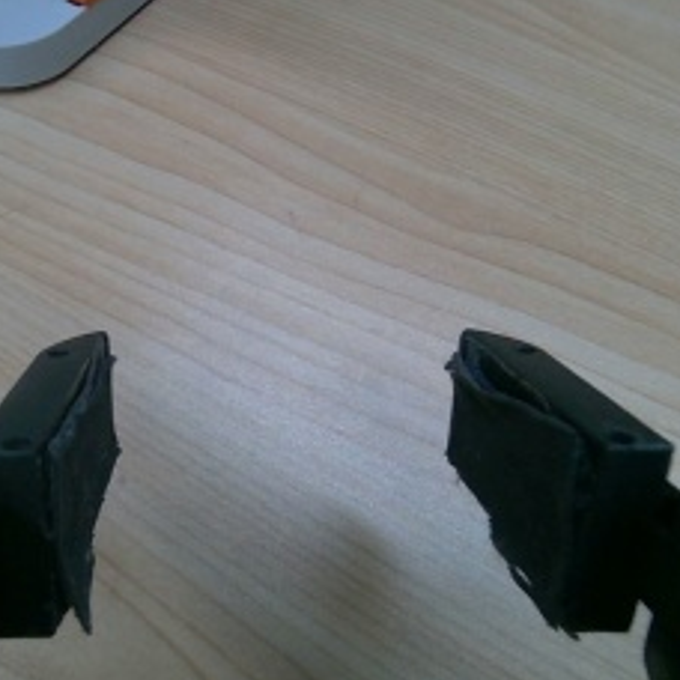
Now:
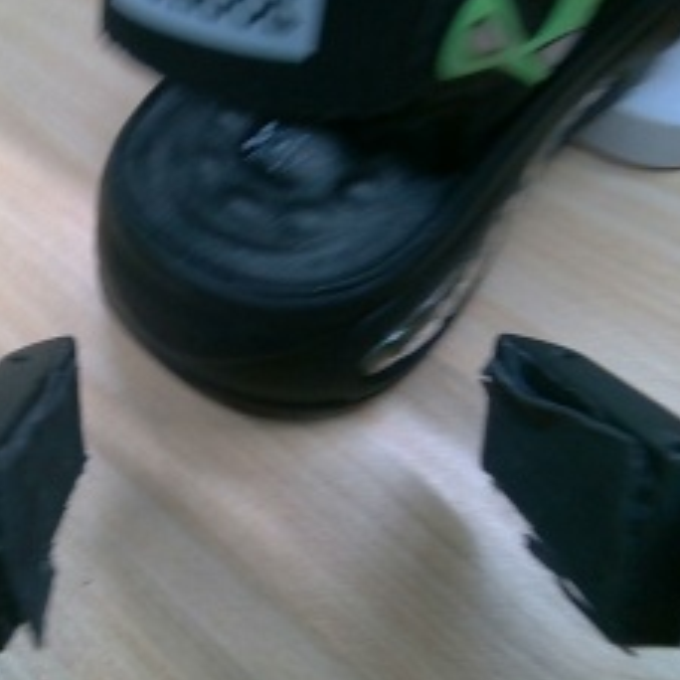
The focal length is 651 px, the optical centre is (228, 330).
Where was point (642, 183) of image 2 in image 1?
out of view
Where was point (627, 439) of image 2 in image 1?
on the gripper
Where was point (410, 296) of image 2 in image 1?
out of view
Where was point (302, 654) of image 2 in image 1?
out of view
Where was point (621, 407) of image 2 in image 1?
on the gripper
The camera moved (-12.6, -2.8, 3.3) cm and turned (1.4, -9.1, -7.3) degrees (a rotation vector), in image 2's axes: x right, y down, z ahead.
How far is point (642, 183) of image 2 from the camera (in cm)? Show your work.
In image 1: out of view, so can't triangulate
Depth ~ 15.2 cm
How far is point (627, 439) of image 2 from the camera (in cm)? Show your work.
In image 1: it moves with the camera, so can't triangulate
Depth ~ 6.3 cm
